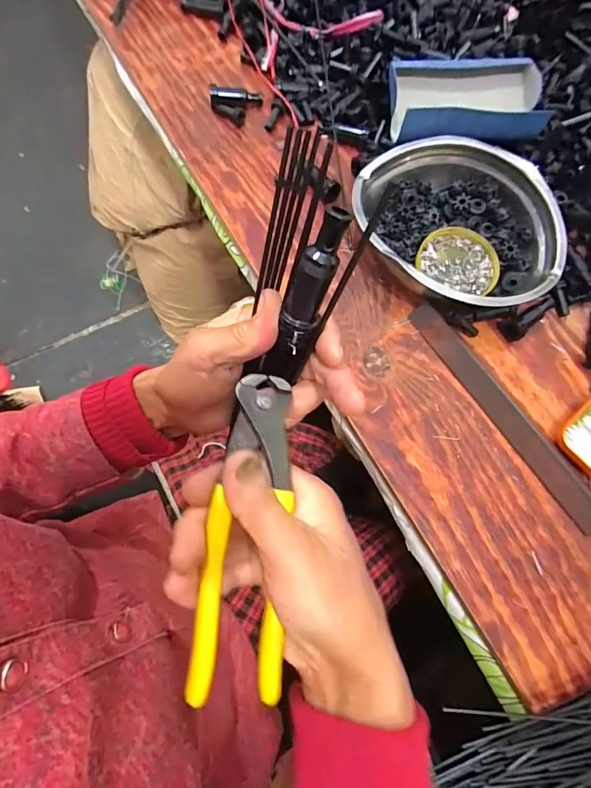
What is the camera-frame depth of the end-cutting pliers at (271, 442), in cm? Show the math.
Edge pixels: (284, 379), (263, 703)
True span across the view ~ 16.8 cm
Apparent span = sqrt((284 - 263)**2 + (703 - 379)**2) = 325 px
Focal length ~ 420 px
Distance from the camera = focal length * true span / apparent span = 420 * 16.8 / 325 = 21.7 cm
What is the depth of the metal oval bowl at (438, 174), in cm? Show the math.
Edge pixels: (355, 220), (564, 221)
True span across the view ~ 22.1 cm
Apparent span = sqrt((564 - 355)**2 + (221 - 220)**2) = 209 px
Distance from the camera = focal length * true span / apparent span = 420 * 22.1 / 209 = 44.4 cm
